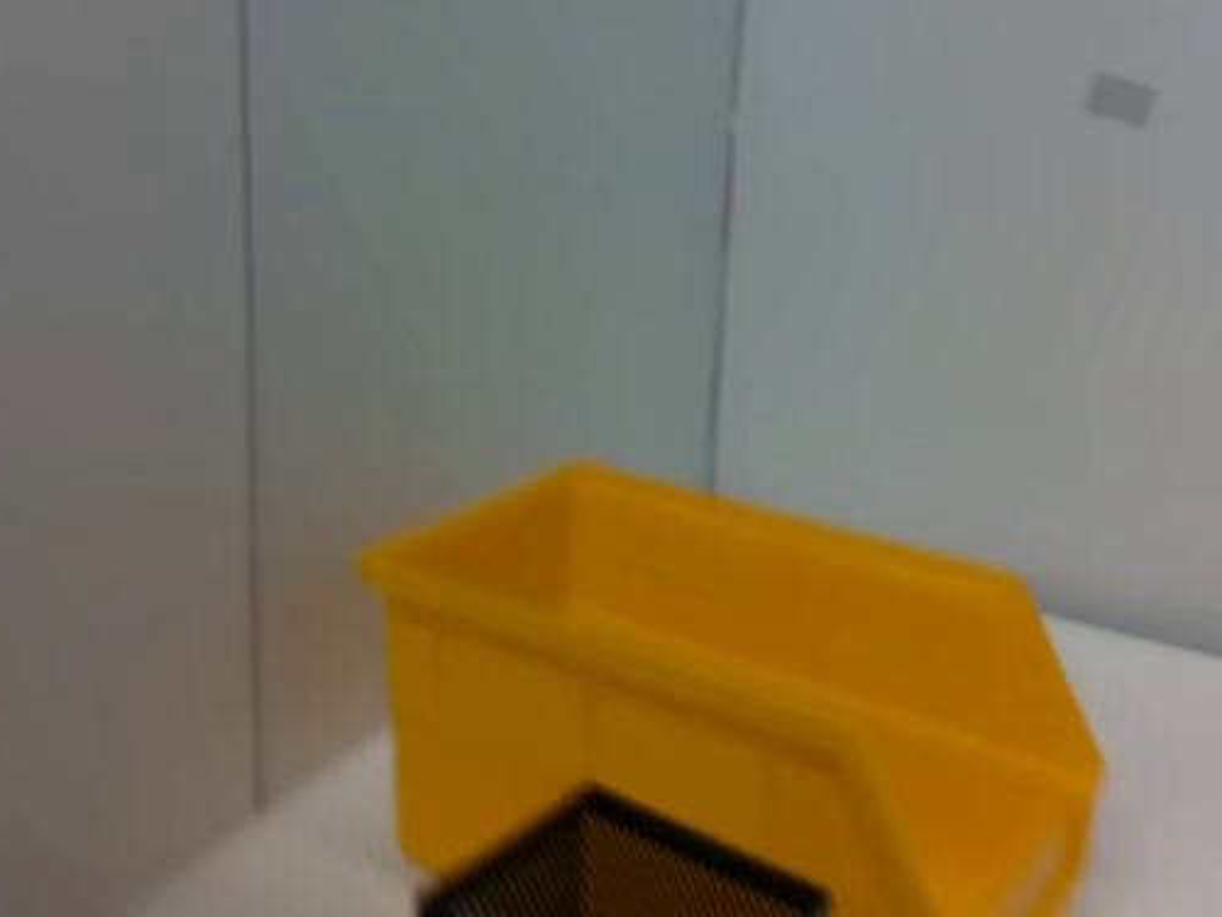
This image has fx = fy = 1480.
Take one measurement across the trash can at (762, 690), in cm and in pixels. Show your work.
Physical size ≈ 23.4 cm
Opposite edges: (389, 690), (1069, 690)
Apparent size = 1069 − 389 = 680 px
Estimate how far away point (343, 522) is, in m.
0.61
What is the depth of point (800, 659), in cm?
56.9
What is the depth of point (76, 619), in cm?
49.6
